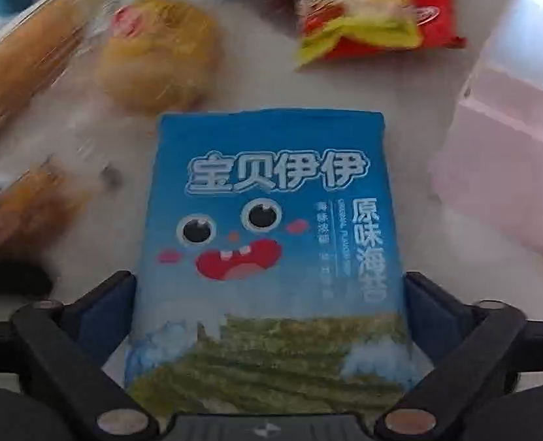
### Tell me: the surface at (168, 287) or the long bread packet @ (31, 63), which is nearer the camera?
the surface at (168, 287)

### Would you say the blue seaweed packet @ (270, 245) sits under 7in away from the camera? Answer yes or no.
yes

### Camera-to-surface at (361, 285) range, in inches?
5.0in

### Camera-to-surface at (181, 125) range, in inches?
6.3in

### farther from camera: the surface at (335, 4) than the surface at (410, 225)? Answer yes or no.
yes

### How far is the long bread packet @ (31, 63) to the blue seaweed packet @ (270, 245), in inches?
7.2in

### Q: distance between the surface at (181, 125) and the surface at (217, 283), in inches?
2.3in

